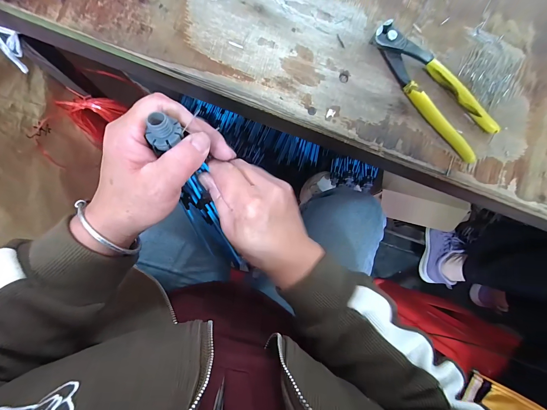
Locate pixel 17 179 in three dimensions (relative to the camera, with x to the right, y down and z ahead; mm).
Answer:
(-392, -39, 403)

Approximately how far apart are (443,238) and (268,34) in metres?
0.93

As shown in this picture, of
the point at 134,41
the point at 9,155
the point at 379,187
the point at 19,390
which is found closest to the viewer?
the point at 19,390

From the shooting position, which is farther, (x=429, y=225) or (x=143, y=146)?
(x=429, y=225)

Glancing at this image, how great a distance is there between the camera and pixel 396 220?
0.93m

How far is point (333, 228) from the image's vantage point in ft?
1.36

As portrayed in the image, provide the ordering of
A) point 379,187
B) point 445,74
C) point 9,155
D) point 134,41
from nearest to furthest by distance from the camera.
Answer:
1. point 134,41
2. point 445,74
3. point 9,155
4. point 379,187

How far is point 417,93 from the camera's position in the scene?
27.3cm

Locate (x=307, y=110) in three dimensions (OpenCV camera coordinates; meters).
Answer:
(0.034, -0.096, 0.268)

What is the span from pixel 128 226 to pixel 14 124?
36.2 cm

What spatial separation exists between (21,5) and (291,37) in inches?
9.63

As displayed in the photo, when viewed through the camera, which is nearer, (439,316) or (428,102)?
(428,102)

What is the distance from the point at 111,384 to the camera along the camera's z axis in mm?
144

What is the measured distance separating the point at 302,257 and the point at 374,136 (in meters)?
0.15

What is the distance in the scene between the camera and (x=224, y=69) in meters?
0.26

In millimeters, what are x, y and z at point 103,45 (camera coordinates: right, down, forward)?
(-158, -148, 246)

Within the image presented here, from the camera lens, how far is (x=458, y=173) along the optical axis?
0.939ft

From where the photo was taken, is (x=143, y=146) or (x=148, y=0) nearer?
(x=143, y=146)

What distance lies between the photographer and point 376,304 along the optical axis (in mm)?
234

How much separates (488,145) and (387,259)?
925 millimetres

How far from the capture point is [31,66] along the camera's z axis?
40.2 centimetres

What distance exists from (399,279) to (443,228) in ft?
1.50

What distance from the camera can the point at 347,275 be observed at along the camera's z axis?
0.803 feet
